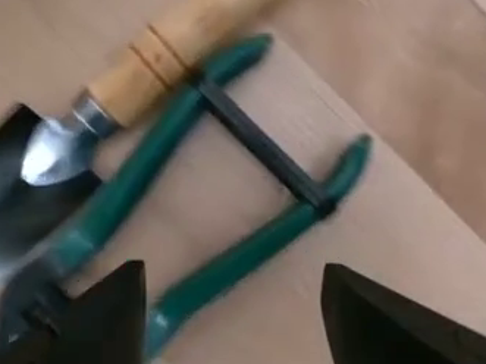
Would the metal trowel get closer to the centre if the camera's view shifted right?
no
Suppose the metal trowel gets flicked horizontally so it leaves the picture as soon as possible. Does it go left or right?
left
